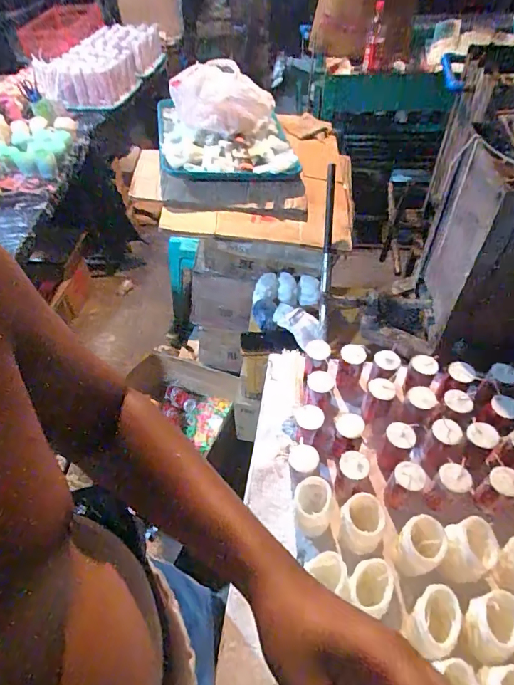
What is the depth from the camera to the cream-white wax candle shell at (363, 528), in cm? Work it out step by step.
Edge pixels: (362, 492), (362, 556)
Real size across the view: about 10.2 cm
Apparent size = 556 - 492 = 64 px
Focal length: about 430 px
Depth = focal length * real size / apparent size = 430 * 10.2 / 64 = 68.5 cm
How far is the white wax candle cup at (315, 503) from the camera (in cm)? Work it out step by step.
Edge pixels: (312, 476), (312, 538)
Real size across the view: about 10.3 cm
Apparent size = 538 - 476 = 62 px
Depth = focal length * real size / apparent size = 430 * 10.3 / 62 = 71.4 cm
